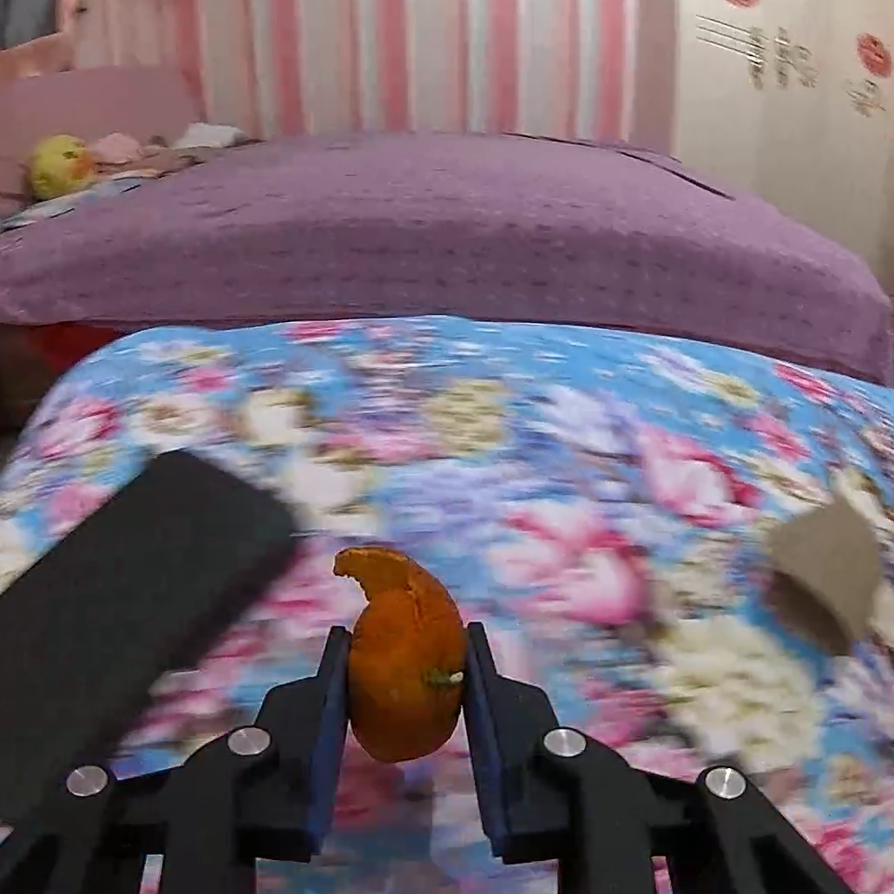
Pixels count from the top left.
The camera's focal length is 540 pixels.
Width of the small orange scrap at <406, 654> greater than 3.9 centimetres?
No
Out of the small orange scrap at <406, 654> and the black phone at <36, 693>, which is closer in?
small orange scrap
